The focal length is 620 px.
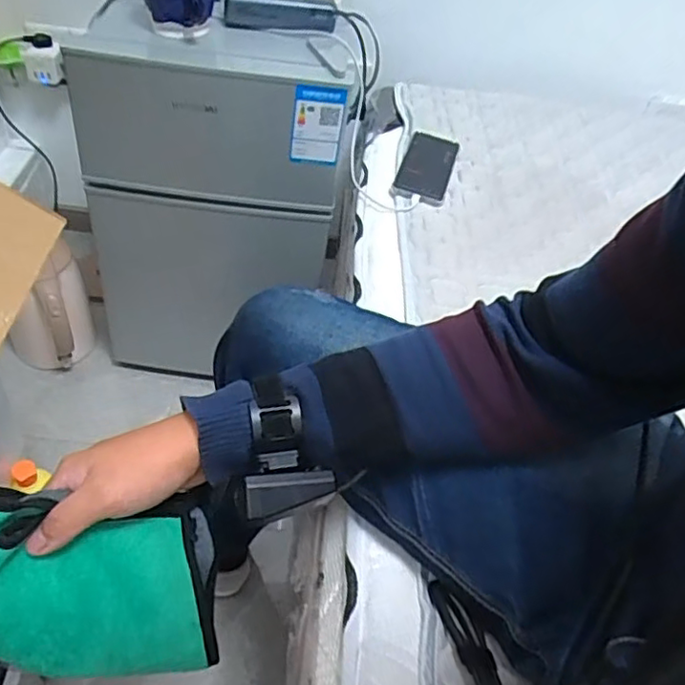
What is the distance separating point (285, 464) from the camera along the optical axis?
446mm

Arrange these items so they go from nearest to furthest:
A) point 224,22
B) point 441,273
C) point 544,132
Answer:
point 441,273, point 224,22, point 544,132

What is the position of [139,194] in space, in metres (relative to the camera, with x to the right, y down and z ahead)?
(-0.316, -0.231, 0.939)

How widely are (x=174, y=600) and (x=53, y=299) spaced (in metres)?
0.809

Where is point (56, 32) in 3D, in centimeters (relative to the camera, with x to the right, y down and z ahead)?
(-57.9, -62.9, 120.5)

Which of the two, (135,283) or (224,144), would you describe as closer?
(224,144)

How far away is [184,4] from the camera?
0.806 meters

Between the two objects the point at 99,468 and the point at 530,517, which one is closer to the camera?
the point at 99,468

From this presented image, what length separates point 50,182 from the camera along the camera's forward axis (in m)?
1.434

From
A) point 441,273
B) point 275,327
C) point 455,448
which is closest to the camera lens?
point 455,448

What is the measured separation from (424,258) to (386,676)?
509 mm

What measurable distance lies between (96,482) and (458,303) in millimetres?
513

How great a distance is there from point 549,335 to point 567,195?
0.641 metres

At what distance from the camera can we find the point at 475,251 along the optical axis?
85.4 centimetres

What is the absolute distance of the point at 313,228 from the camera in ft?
3.251

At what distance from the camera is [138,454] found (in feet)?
1.345

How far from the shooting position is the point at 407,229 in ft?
2.822

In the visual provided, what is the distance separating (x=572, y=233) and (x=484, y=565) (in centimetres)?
59.1

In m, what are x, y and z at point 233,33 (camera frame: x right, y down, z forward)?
(-0.161, -0.455, 0.897)

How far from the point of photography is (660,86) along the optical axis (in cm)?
124.1

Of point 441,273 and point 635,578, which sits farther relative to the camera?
point 441,273

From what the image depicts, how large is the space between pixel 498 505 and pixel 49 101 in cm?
126.0

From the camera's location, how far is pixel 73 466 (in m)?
0.412
